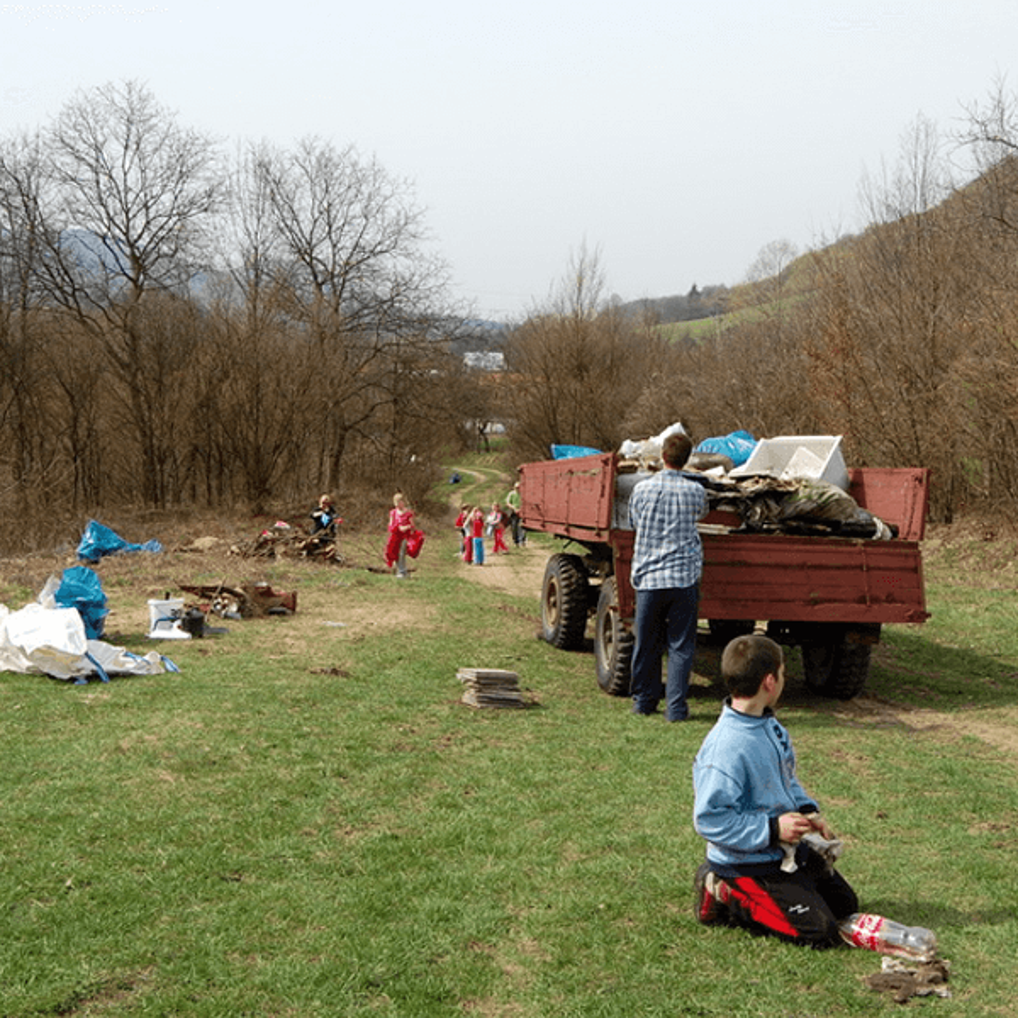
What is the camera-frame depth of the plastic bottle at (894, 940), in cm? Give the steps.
Edges: (841, 924), (937, 951)
Real size across the view ≈ 38.7 cm
Size in the image = √((937 − 841)² + (951 − 924)²) = 100 px
Focal length ≈ 1070 px
Distance from the camera = focal length × real size ÷ size in the image = 1070 × 38.7 ÷ 100 = 414.1 cm
